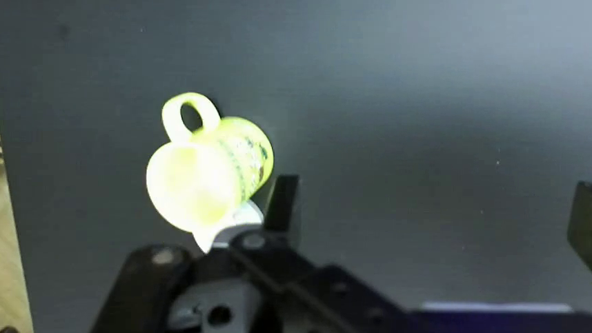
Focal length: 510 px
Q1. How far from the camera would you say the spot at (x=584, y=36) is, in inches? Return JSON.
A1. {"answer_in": 15.5}

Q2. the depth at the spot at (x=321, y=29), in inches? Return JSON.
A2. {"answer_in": 18.4}

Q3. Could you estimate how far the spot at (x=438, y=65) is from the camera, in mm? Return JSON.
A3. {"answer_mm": 442}

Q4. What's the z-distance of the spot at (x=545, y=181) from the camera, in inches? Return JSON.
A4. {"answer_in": 17.5}

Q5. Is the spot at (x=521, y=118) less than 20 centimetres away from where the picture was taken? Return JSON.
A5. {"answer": false}

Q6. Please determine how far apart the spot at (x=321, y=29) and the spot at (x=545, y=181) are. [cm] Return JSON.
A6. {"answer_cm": 24.9}

